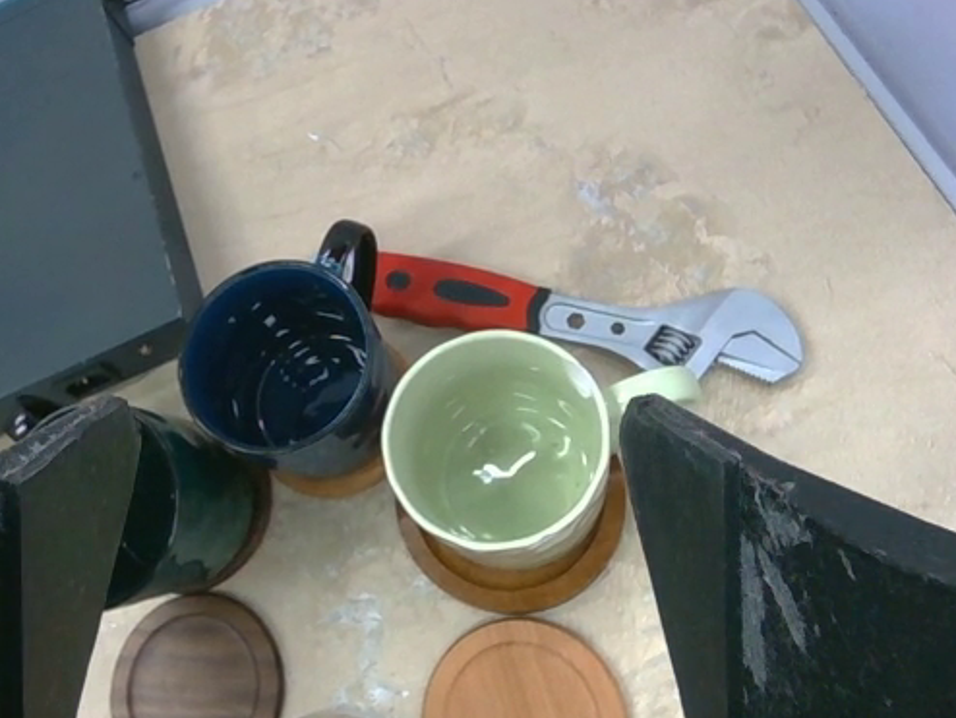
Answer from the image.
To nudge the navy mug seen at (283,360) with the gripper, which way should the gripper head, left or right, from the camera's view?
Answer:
left
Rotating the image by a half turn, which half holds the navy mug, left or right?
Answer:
right
